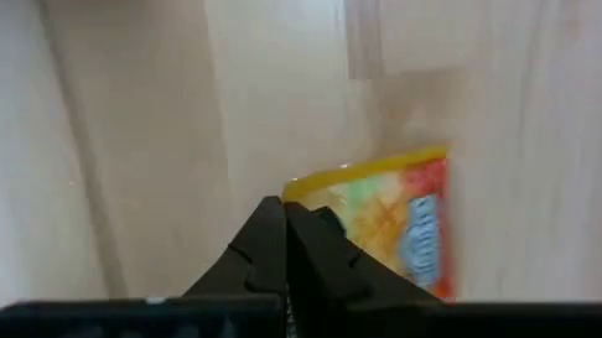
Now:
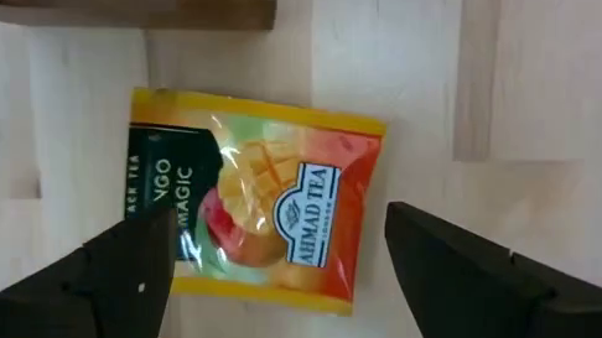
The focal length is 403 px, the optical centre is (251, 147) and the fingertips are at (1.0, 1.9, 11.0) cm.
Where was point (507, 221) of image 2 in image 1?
[406, 129]
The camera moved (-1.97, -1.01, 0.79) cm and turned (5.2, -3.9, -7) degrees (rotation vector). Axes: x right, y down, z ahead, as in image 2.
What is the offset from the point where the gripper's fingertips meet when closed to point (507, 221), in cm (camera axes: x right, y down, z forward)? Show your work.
Same point in image 1: (406, 129)
Lens distortion: small
Without the rotation = (406, 129) rotated by (-5.2, 3.9, 7) degrees = (438, 187)
Parallax in x = 438 − 507 = -69 px
Pixels from centre = 438 − 251 = 187 px
Depth = (focal length × move right − pixels from centre × move ahead) / parallax = (403 × (-1.97) − 187 × 0.79) / (-69) = (-793.91 − 147.73) / (-69) = -941.64 / (-69) = 13.6 cm
Right of the camera = (x − centre x) × depth / focal length = (507 − 251) × 13.6 / 403 = 8.6 cm
Down from the camera = (y − centre y) × depth / focal length = (221 − 147) × 13.6 / 403 = 2.5 cm
From the fingertips = (right, down, depth) − fingertips = (8.6, 2.5, 13.6) − (1.0, 1.9, 11.0) = (7.6, 0.6, 2.6) cm
If I closed now, would that point be between the fingertips? no
